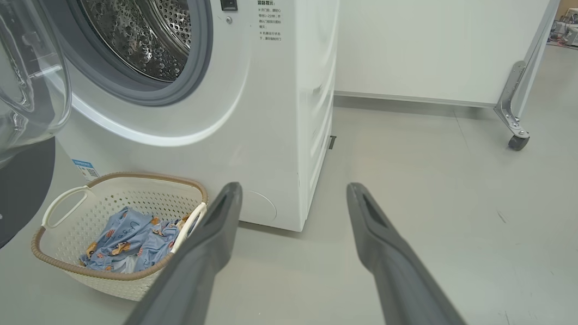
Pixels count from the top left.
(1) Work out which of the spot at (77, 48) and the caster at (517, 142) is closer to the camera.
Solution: spot at (77, 48)
